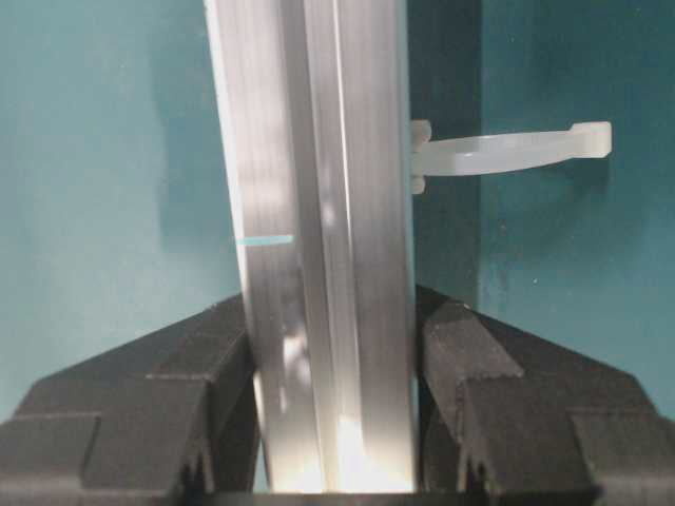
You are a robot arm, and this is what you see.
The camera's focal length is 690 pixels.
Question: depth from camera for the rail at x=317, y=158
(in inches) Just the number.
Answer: 4.4

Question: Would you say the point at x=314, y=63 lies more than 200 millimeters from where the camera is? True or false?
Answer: false

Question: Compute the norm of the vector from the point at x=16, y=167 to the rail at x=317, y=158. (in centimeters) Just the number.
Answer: 9.8

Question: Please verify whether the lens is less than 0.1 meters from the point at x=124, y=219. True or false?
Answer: false

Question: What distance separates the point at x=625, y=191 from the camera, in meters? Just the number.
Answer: 0.174

